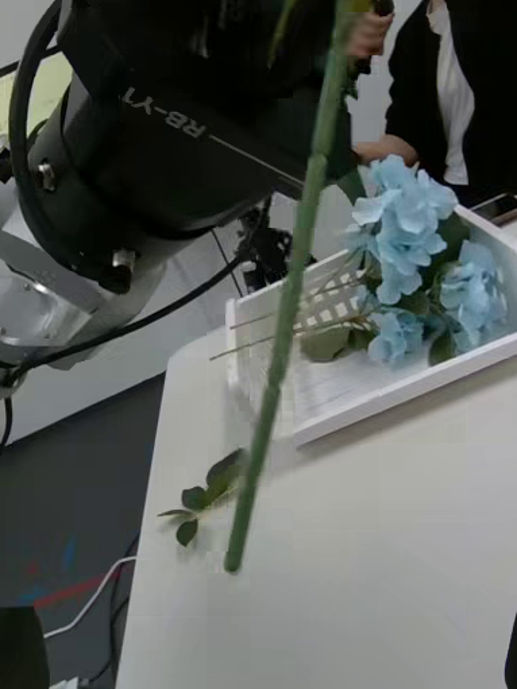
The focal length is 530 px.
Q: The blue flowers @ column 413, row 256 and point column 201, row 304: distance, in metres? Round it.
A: 1.90
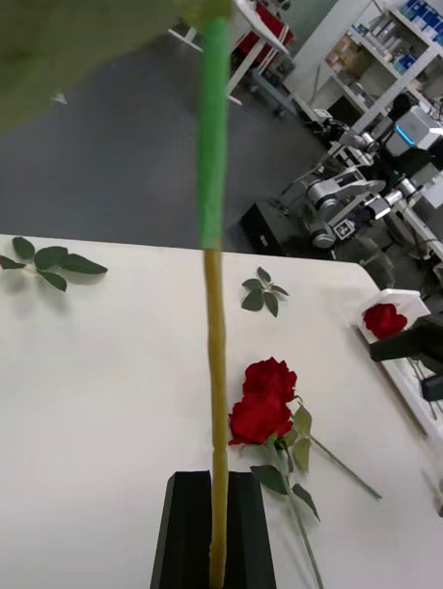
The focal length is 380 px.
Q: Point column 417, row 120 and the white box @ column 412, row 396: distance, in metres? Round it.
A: 1.82
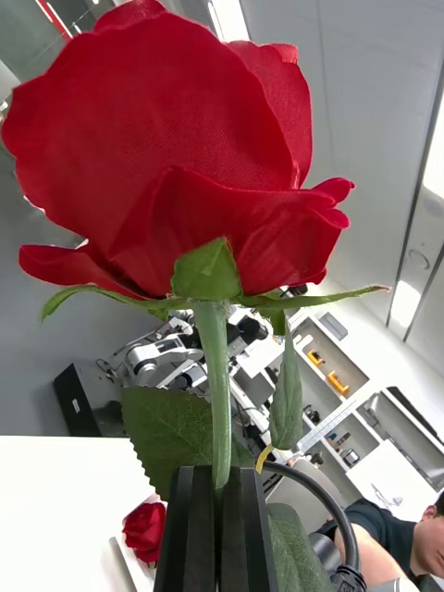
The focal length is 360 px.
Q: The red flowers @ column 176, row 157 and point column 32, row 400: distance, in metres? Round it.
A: 2.27
